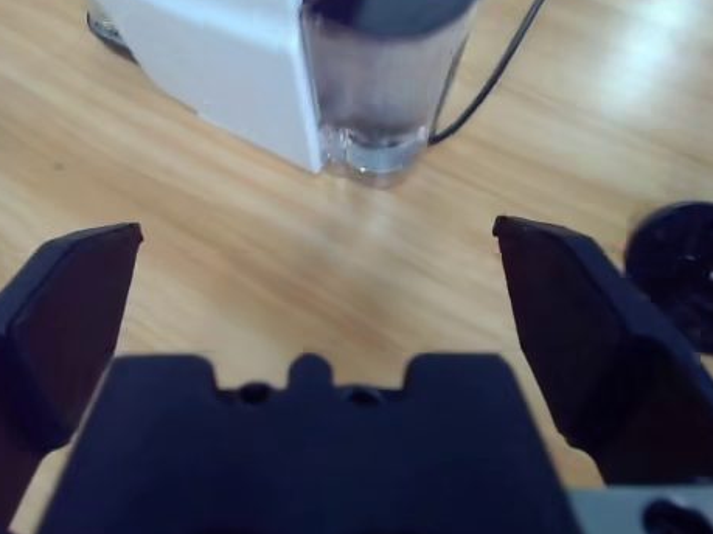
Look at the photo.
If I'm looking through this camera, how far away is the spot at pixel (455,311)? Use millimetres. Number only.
340

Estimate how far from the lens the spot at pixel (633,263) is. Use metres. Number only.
0.343

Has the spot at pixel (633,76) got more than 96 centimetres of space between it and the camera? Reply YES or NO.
NO

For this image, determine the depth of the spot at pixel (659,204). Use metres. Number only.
0.362

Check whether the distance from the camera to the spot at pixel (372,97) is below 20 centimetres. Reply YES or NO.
NO

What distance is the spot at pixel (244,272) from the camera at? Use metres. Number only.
0.348

